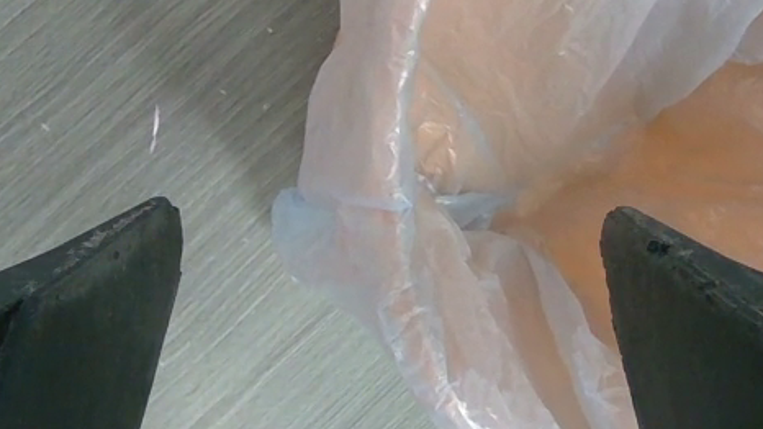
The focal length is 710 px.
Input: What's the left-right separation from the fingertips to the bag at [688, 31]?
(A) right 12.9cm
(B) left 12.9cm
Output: (A)
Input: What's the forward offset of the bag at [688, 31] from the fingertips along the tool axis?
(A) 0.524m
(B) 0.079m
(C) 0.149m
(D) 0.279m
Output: (C)
